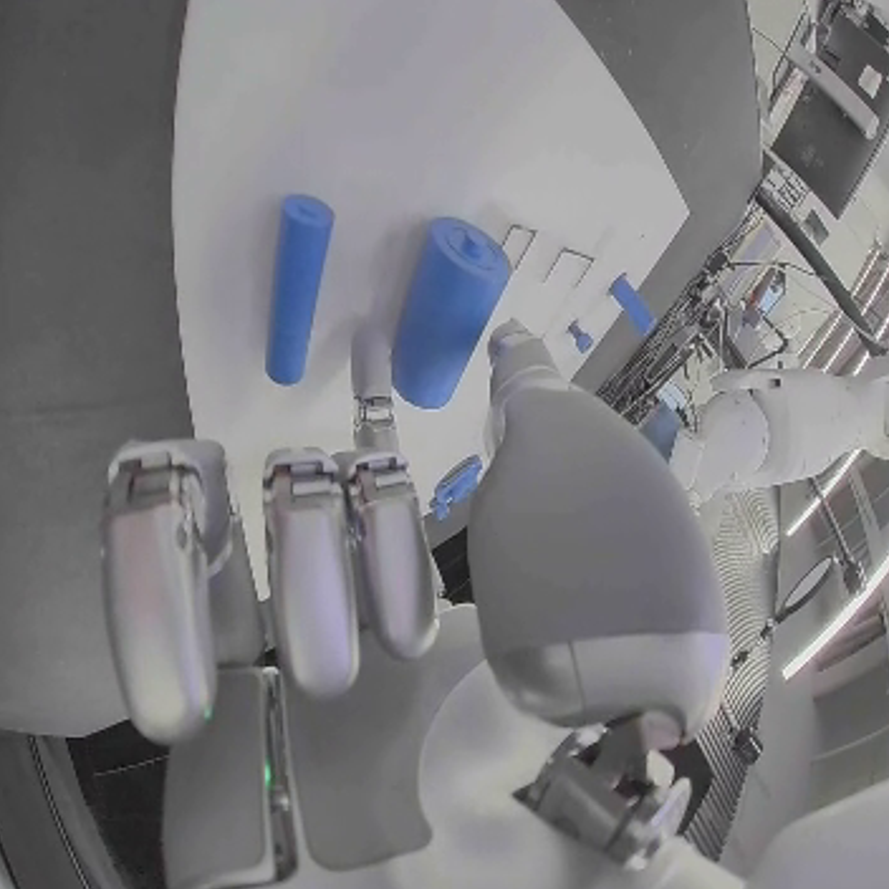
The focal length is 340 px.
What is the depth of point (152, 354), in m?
0.087
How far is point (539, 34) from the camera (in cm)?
8.7
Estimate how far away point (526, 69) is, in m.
0.095
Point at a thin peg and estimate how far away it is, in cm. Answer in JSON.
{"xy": [299, 289], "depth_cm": 9.0}
